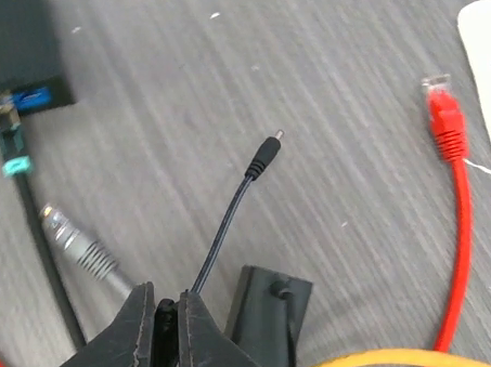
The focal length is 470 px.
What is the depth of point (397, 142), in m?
0.239
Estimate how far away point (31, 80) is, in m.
0.209
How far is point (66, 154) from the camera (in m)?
0.232
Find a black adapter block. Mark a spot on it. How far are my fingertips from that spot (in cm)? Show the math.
Where the fingertips would meet: at (167, 299), depth ≈ 14.9 cm
Black adapter block: at (256, 326), depth ≈ 19.1 cm
Ahead = object depth - fingertip depth = 19.1 - 14.9 = 4.2 cm
Right of the fingertips ≈ 3.5 cm
Down from the fingertips ≈ 1.6 cm
Straight-line distance = √(ahead² + right² + down²) = √(4.2² + 3.5² + 1.6²) = 5.7 cm
